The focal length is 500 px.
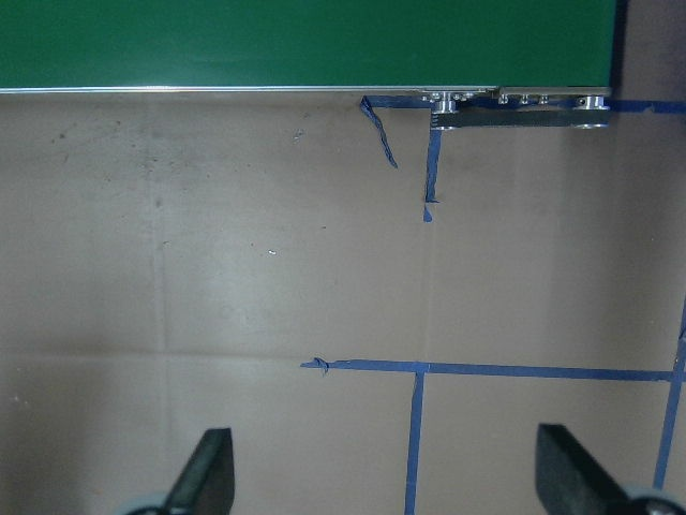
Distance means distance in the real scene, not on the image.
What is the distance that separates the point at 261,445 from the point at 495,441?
230mm

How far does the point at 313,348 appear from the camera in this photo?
0.474 meters

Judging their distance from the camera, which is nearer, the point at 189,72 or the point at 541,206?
the point at 189,72

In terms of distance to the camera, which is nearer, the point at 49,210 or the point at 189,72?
the point at 189,72

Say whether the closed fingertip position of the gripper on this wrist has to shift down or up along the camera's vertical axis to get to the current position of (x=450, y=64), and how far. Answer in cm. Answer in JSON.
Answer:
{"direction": "up", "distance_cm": 19.4}

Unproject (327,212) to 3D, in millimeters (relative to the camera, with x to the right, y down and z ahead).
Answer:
(-16, -40, 449)

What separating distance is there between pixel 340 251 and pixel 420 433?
0.644 ft

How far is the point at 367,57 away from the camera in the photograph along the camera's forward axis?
0.355 metres

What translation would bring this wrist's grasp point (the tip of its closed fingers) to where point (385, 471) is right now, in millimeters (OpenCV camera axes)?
(28, 155, 335)

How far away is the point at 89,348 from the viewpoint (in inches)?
19.06

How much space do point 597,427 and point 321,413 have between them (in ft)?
0.873

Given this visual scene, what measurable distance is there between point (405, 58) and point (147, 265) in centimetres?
29.4

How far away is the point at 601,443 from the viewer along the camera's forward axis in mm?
480

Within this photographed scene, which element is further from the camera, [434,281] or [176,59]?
[434,281]

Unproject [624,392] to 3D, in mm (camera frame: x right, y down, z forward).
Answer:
(263, 127, 469)

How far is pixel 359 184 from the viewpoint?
0.442 metres

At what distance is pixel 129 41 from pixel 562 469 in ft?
1.242

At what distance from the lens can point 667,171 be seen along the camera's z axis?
428mm

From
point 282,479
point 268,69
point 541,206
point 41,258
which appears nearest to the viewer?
point 268,69

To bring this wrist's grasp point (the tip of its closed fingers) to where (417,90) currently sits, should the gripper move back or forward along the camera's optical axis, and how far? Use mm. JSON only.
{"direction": "forward", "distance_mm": 198}

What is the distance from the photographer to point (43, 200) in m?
0.457

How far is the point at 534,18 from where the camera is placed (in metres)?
0.345

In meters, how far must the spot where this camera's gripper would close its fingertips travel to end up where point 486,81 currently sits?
0.280

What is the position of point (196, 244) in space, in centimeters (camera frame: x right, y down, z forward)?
(-13.7, -1.2, 46.0)

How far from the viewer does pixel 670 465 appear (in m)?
0.481

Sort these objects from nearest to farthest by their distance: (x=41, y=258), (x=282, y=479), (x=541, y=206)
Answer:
(x=541, y=206) < (x=41, y=258) < (x=282, y=479)

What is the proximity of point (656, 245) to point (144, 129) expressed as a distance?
465 millimetres
